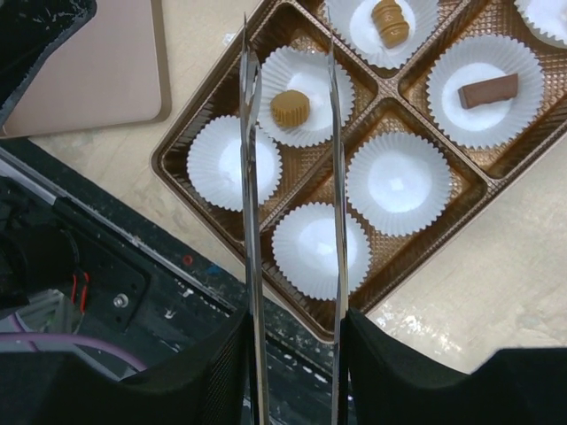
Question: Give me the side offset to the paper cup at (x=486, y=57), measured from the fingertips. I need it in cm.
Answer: Right by 12.9 cm

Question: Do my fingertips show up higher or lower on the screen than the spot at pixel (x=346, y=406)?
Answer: Higher

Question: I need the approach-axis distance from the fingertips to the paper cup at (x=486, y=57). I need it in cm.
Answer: Roughly 18.0 cm

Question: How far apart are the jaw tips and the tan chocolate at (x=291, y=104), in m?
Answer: Roughly 0.191 m

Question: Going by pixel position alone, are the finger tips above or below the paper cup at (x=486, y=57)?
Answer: Below

